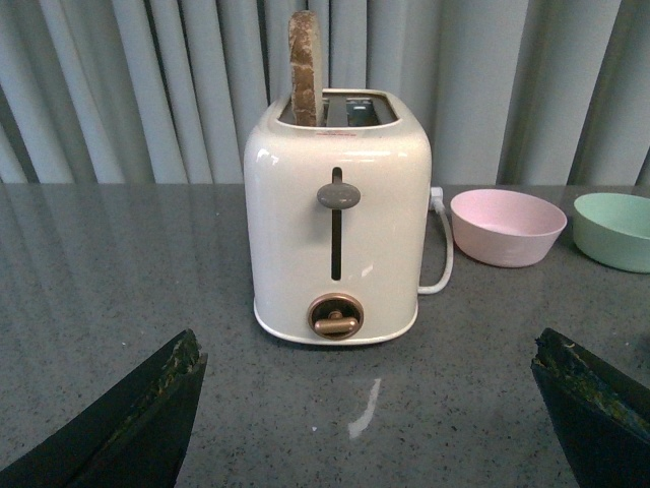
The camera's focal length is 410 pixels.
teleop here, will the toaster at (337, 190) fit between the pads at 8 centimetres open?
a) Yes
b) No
b)
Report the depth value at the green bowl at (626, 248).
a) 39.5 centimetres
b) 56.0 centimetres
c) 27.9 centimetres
a)
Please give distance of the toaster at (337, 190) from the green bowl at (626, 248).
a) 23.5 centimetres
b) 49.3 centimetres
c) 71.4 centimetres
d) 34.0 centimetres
d)
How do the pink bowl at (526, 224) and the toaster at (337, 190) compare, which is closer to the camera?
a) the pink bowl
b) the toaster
b)
